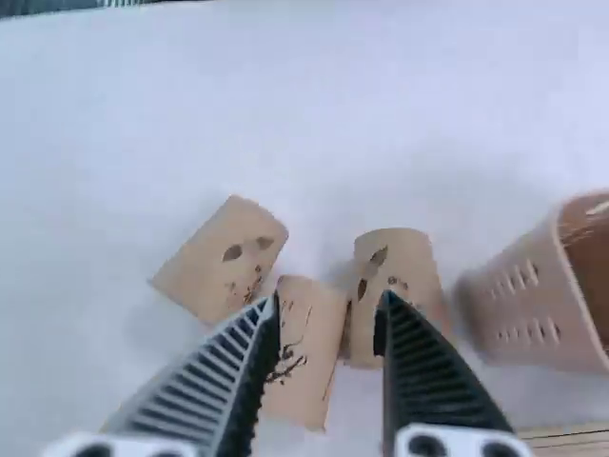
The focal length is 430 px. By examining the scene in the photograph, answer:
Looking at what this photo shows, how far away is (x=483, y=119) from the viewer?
0.335 metres

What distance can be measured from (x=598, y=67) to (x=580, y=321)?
0.808 feet

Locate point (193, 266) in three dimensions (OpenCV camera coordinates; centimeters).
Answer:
(-6.3, 2.7, 27.1)

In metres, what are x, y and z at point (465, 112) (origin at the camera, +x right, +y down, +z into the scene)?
(0.132, -0.085, 0.337)

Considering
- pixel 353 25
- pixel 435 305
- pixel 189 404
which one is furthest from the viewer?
pixel 353 25

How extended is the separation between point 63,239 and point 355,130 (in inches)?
9.62

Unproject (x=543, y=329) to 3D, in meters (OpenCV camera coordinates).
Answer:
(0.125, 0.054, 0.219)

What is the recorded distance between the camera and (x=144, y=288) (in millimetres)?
327

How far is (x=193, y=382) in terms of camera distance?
0.305ft

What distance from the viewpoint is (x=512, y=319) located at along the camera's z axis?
24.9 centimetres

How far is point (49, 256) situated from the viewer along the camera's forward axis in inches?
13.35

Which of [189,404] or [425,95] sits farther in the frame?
[425,95]

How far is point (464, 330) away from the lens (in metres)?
0.306

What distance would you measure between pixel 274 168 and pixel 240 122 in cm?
4.9

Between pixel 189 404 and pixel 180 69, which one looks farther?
pixel 180 69

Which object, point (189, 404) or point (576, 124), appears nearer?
point (189, 404)

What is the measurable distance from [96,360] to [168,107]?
0.204m

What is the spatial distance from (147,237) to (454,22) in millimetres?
298

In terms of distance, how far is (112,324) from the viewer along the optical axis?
0.324 m

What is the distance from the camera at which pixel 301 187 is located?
0.334m

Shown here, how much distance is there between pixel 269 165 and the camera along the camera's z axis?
0.340 metres

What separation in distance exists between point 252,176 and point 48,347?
0.200 meters

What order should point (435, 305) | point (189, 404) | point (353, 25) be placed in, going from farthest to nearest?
point (353, 25), point (435, 305), point (189, 404)
